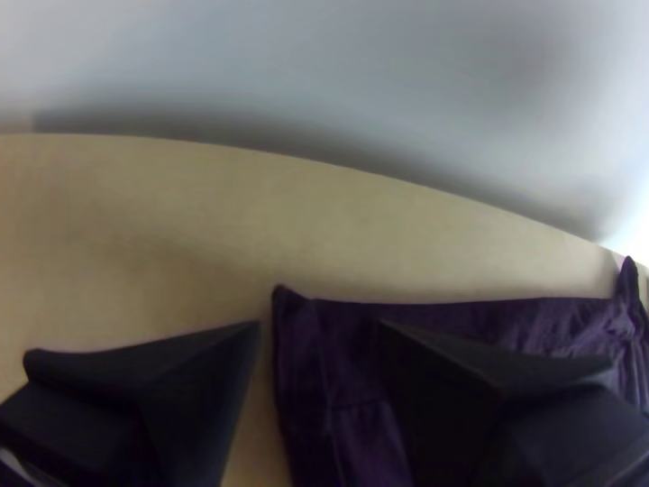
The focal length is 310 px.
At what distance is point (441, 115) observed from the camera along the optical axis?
0.293 m

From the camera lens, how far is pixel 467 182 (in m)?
0.390

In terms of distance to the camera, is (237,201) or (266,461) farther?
(237,201)

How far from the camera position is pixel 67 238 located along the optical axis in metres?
0.133

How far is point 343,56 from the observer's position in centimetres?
23.5

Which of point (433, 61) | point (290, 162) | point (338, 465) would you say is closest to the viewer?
point (338, 465)

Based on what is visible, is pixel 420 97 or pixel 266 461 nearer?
pixel 266 461

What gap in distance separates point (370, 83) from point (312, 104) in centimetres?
6.0

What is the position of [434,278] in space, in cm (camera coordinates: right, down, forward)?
(7.3, 2.3, 19.6)

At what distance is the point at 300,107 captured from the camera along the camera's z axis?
0.928 feet

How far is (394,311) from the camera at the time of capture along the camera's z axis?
0.171 metres

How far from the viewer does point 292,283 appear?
16.5cm

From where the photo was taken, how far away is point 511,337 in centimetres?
18.1

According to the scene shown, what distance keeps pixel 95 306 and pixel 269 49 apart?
9.11 inches

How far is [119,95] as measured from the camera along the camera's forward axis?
0.236 meters

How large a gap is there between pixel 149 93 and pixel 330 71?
176 mm

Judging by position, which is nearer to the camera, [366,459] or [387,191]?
[366,459]

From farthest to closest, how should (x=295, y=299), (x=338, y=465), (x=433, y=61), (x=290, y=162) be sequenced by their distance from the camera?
(x=433, y=61), (x=290, y=162), (x=295, y=299), (x=338, y=465)

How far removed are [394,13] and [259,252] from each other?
0.213 metres

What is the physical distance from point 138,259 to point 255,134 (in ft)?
0.679

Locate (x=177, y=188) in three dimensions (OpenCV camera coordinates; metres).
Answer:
(-0.088, -0.033, 0.169)

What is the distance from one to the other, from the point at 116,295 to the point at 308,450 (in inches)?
4.79

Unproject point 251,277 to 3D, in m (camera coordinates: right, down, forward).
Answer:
(-0.038, 0.018, 0.160)
